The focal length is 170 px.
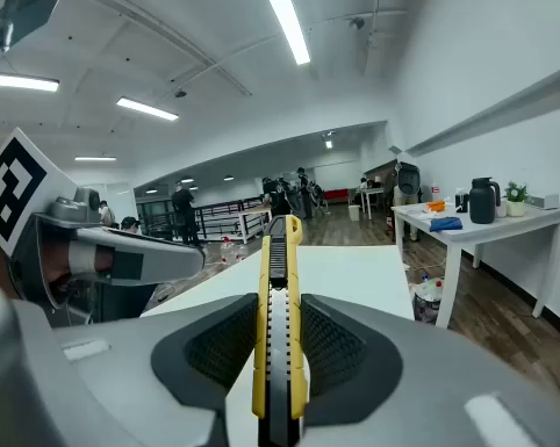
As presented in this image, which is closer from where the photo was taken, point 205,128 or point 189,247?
point 189,247

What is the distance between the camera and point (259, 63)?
8.123ft

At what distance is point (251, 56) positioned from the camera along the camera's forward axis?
226.7 cm

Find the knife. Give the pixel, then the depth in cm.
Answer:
(281, 315), 10.7 cm

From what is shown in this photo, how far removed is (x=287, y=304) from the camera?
0.357ft

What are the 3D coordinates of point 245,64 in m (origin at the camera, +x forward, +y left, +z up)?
(2.455, 0.645, 2.864)

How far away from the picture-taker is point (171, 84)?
7.935ft

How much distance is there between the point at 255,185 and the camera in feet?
16.67

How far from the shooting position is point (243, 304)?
0.09 m

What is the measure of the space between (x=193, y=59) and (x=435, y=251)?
453.9cm

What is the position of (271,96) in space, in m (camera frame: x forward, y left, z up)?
(3.207, 0.201, 2.682)

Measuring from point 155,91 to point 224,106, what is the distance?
1578 mm

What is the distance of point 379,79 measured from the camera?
2458 mm

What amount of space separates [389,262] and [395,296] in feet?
0.60

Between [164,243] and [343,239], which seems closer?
[164,243]

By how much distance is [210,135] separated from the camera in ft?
12.54

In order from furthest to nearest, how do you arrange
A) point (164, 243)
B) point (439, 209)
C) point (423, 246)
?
point (423, 246)
point (439, 209)
point (164, 243)

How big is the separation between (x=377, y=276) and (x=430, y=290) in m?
0.88
